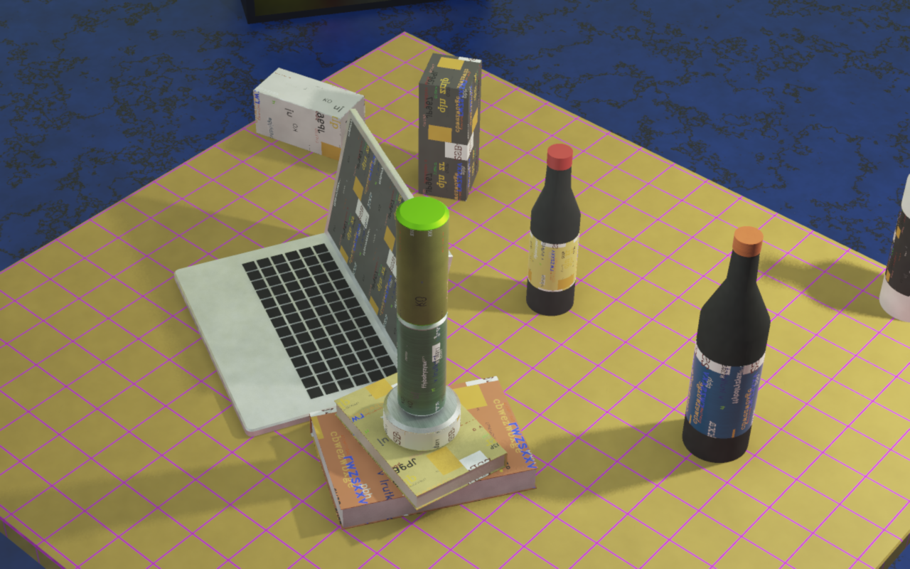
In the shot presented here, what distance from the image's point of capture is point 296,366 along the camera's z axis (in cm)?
200.9

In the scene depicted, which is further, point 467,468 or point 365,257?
point 365,257

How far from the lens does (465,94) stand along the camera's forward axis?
7.104ft

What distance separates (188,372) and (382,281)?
0.256 m

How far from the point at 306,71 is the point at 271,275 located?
1520 mm

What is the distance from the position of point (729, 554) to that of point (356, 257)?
1.983 feet

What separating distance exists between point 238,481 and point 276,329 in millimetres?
239

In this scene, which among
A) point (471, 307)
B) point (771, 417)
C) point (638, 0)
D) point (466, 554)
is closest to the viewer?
point (466, 554)

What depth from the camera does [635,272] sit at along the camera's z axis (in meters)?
2.170

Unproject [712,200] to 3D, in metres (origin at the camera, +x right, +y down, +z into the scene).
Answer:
(0.347, -0.114, 2.288)

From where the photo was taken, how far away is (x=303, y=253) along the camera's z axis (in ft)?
7.115

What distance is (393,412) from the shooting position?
184.3 centimetres

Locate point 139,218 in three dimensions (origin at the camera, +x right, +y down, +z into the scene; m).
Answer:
(-0.417, -0.087, 2.238)

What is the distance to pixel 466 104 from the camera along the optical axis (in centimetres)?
217.5

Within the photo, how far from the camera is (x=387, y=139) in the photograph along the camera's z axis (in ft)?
7.819

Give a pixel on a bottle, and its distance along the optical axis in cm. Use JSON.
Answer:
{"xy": [554, 238], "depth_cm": 202.4}

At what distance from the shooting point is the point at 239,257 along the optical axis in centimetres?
216.2

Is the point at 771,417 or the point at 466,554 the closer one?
the point at 466,554
